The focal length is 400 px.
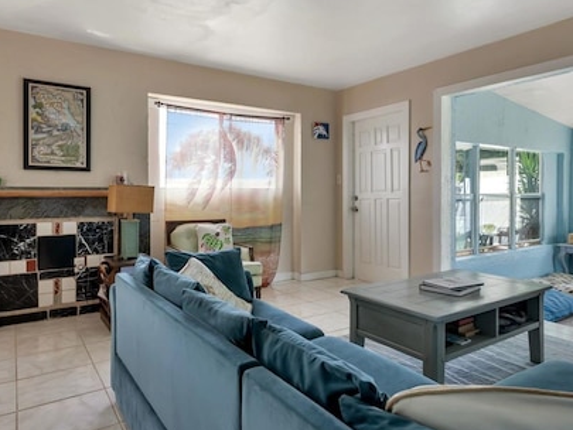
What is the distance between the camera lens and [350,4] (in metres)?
2.87

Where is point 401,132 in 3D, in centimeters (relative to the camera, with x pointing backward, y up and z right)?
(-456, 96, 132)

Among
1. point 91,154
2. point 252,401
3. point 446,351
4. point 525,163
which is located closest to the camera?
point 252,401

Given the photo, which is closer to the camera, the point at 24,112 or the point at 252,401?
the point at 252,401

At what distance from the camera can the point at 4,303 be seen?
3.45m

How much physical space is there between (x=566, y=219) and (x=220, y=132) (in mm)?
5121

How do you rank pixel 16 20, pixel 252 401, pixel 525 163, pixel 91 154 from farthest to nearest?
pixel 525 163 > pixel 91 154 > pixel 16 20 > pixel 252 401

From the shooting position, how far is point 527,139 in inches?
211

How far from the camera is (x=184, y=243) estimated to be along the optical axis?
4.07m

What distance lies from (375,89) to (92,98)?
3.13m

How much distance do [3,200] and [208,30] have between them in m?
2.24

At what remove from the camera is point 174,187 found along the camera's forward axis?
426 centimetres

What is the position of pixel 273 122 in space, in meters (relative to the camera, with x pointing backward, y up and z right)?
(-4.90, 1.15, -0.16)

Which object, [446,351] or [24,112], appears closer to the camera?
[446,351]

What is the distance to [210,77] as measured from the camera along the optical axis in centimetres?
434

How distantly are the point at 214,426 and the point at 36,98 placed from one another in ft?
11.3

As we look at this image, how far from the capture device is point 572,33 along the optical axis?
3.10 m

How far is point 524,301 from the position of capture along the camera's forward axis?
269 centimetres

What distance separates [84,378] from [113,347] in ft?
1.67

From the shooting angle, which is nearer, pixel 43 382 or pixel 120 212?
pixel 43 382

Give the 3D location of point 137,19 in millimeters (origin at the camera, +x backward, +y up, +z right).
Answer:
(-3112, 1552, -1173)

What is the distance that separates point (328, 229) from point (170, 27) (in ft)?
10.4

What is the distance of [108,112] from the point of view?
3805mm
